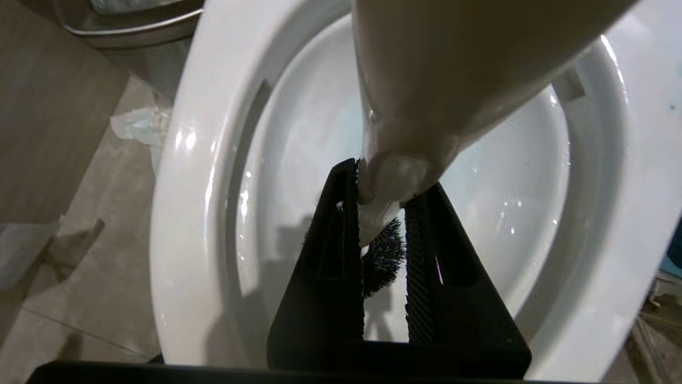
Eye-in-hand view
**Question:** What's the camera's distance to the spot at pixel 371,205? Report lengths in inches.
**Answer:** It's roughly 4.4 inches from the lens.

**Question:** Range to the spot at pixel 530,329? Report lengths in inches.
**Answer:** 11.1 inches or so.

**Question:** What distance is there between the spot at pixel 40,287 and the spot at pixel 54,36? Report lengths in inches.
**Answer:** It's about 16.9 inches.

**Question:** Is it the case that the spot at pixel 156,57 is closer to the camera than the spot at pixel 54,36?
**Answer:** Yes

